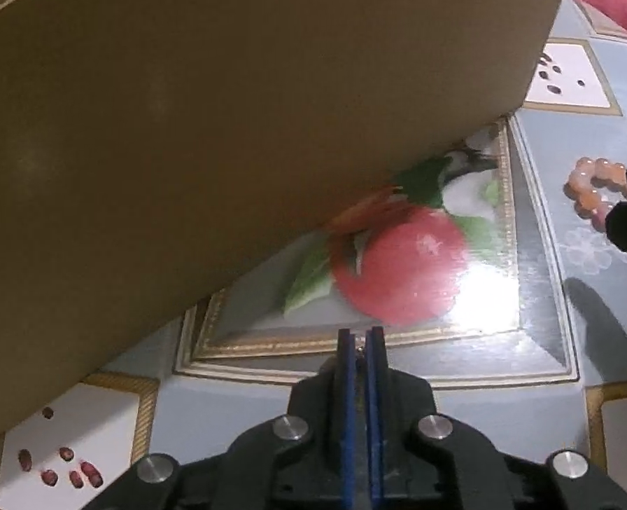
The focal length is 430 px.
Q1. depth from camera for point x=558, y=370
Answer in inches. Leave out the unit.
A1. 4.8

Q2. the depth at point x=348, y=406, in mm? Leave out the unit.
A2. 87

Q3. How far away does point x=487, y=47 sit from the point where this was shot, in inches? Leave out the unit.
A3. 5.1

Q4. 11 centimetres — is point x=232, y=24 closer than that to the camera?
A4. yes

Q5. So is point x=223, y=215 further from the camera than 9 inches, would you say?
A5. no

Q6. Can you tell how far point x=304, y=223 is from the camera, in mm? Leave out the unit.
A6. 147

